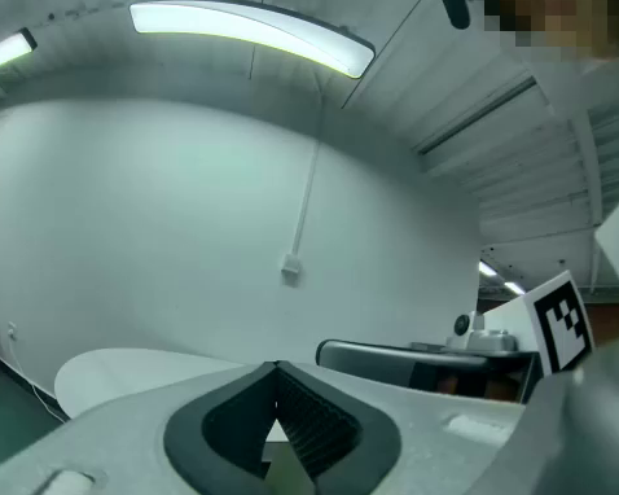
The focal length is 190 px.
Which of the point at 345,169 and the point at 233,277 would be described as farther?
the point at 345,169

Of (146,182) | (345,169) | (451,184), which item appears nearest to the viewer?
(146,182)

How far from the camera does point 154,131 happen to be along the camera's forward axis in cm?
86.4

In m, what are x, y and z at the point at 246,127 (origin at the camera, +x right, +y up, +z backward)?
(-0.358, 0.736, -1.060)

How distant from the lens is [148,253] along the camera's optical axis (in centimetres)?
78.1

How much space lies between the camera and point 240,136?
1.037 metres

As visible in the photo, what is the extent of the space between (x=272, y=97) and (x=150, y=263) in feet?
4.205

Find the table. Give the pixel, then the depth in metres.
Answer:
[128, 372], 0.430 metres

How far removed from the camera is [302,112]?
3.976ft

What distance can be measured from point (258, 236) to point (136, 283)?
2.227ft

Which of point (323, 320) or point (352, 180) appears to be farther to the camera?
point (352, 180)

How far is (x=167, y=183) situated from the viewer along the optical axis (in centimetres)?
86.1

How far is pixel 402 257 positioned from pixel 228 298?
1139 millimetres

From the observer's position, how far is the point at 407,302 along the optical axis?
1279mm

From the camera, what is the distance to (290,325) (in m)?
0.979

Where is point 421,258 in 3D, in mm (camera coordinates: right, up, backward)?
(835, -69, -1381)

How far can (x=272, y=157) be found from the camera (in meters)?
1.085

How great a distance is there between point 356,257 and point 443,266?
86.9 centimetres
